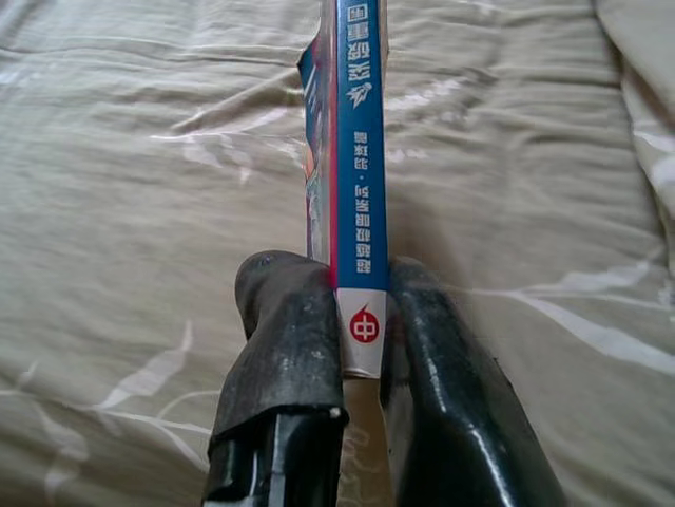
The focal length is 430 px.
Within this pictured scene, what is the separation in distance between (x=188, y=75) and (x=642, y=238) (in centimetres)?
38.8

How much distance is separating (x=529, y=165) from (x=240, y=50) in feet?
0.916

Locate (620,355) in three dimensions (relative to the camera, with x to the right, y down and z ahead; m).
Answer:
(0.166, 0.061, 0.237)

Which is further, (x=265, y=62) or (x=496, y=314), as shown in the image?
(x=265, y=62)

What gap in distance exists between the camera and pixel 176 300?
0.957ft

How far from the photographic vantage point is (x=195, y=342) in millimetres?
277

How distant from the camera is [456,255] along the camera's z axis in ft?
0.917

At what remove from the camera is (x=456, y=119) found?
1.099 ft

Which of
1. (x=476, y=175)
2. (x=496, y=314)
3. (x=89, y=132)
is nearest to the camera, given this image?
(x=496, y=314)

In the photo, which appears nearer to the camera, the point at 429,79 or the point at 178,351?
the point at 178,351

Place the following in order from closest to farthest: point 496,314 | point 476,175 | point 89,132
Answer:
1. point 496,314
2. point 476,175
3. point 89,132

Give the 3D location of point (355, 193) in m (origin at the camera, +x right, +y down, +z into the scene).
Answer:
(0.005, -0.011, 0.085)

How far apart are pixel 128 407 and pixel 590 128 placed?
1.241 feet

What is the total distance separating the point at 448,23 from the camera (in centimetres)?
38.4

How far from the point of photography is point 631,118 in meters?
0.287

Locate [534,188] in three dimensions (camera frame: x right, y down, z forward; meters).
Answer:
(0.145, -0.043, 0.296)

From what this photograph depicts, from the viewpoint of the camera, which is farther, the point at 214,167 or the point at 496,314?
the point at 214,167

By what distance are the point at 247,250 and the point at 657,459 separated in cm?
26.7

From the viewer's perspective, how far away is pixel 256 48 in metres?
0.397

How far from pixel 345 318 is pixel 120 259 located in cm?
28.3

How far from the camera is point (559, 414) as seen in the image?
0.754 feet

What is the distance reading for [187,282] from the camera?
297mm

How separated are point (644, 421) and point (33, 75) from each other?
22.07 inches
